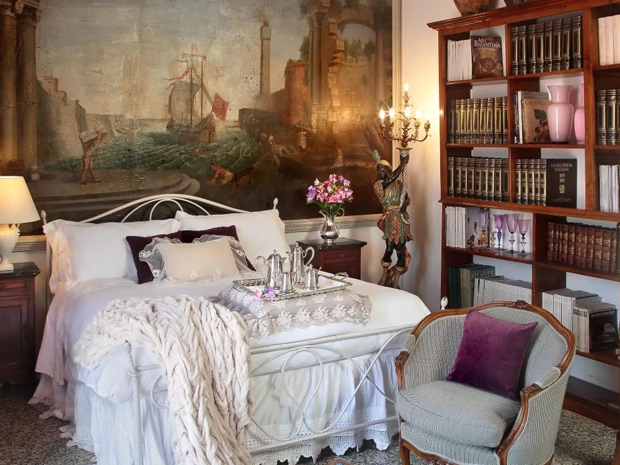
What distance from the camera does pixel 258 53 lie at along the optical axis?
6656 millimetres

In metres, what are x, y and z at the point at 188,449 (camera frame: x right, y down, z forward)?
(-0.58, 1.03, 3.78)

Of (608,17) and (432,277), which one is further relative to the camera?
(432,277)

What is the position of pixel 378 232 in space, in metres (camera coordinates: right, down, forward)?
(0.64, 0.00, 7.48)

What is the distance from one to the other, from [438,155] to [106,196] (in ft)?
9.32

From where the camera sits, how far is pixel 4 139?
5.70 m

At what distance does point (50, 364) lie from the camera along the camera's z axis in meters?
5.15

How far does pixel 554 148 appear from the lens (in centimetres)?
549

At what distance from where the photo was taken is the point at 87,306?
4751 millimetres

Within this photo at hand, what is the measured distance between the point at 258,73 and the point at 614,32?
2857 mm

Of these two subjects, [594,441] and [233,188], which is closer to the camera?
[594,441]

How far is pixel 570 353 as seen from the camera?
388cm

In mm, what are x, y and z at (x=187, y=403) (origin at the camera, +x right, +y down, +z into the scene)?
(-587, 820, 3803)

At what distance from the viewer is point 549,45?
5.51 metres

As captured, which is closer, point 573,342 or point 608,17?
point 573,342

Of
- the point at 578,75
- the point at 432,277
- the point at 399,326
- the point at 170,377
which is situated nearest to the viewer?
the point at 170,377

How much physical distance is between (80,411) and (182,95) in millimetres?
2761

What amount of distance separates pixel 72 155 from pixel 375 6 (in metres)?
3.08

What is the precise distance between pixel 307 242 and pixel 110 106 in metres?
2.04

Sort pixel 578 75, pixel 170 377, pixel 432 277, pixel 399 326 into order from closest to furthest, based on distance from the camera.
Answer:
pixel 170 377, pixel 399 326, pixel 578 75, pixel 432 277

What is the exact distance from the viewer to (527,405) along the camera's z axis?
12.0 feet

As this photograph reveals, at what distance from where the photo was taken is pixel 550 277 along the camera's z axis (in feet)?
18.8

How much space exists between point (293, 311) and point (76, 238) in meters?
1.92
